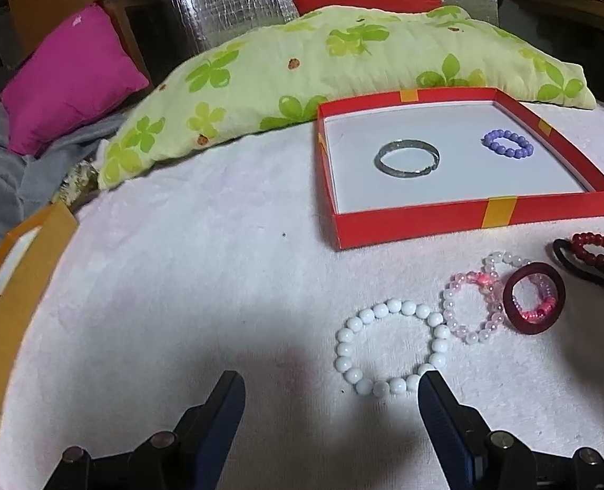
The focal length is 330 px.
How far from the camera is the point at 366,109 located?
16.50 inches

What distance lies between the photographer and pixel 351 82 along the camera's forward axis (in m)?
0.414

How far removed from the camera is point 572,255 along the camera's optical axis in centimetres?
18.5

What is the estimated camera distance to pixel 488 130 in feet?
1.077

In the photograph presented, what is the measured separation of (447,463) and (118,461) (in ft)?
0.310

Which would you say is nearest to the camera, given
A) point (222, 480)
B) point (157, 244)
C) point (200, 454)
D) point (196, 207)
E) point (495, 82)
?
point (200, 454)

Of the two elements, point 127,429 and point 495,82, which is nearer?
point 127,429

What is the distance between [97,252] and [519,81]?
659 millimetres

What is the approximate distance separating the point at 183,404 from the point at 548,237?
0.977 ft

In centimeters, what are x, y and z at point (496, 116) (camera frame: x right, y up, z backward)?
(25.6, 18.7, -35.9)

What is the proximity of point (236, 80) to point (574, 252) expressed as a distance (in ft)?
1.537

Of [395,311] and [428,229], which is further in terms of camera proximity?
[428,229]

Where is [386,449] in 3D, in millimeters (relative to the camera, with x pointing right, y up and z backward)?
(42, -105, -138)

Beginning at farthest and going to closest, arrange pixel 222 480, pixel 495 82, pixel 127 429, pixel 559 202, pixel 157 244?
pixel 495 82 > pixel 157 244 > pixel 559 202 > pixel 127 429 > pixel 222 480

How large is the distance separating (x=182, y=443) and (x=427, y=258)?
197 mm

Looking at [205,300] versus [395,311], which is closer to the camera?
[395,311]

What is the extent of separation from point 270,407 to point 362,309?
0.085m

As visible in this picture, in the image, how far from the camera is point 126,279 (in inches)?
11.41

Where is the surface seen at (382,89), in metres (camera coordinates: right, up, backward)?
(0.108, 0.227, -0.415)

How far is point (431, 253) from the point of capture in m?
0.221

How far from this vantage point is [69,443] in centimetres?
17.3

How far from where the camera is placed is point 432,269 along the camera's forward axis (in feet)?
0.693

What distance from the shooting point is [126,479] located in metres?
0.058
